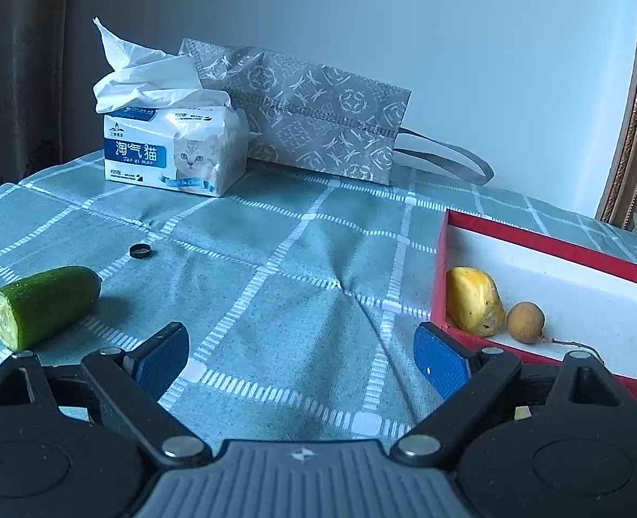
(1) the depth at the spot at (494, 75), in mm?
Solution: 632 mm
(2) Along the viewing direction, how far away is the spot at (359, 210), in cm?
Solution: 39.6 cm
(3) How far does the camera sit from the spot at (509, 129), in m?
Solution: 0.668 m
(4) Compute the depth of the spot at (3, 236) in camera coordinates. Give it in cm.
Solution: 24.4 cm
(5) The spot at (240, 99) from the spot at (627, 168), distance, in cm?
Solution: 65.7 cm
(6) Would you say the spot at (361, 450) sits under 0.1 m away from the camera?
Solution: yes
